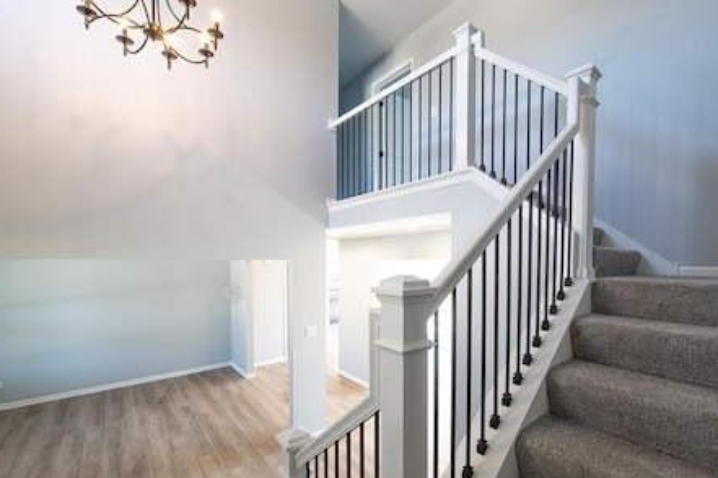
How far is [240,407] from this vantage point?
5.18 m

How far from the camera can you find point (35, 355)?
5.64m

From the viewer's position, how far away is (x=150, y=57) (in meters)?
3.62

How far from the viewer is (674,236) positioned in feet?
7.88

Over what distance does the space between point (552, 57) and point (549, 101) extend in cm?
48

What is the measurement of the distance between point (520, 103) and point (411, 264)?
2.41 m

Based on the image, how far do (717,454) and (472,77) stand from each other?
2594 mm

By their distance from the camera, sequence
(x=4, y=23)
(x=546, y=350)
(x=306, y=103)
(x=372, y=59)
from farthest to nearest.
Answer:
(x=372, y=59) > (x=306, y=103) > (x=4, y=23) > (x=546, y=350)

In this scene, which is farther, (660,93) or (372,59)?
(372,59)

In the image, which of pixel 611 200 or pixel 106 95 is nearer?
pixel 611 200

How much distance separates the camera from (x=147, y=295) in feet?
21.0

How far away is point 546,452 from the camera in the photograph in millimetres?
1141

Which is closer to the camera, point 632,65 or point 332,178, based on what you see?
point 632,65

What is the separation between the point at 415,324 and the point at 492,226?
546 millimetres

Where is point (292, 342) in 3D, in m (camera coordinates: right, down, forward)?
(-0.72, 1.22, 4.12)

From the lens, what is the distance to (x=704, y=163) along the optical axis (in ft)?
7.60

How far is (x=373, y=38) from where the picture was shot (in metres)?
5.45

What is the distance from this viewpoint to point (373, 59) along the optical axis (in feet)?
19.7

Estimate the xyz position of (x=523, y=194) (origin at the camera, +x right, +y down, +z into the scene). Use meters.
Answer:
(0.72, -0.19, 1.49)

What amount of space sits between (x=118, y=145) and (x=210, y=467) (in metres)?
3.23

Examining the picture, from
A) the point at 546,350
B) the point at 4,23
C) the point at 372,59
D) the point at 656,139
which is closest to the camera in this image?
the point at 546,350

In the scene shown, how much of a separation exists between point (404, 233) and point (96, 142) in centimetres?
334

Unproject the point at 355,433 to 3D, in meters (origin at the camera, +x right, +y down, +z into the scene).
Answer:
(0.00, 2.60, 4.53)
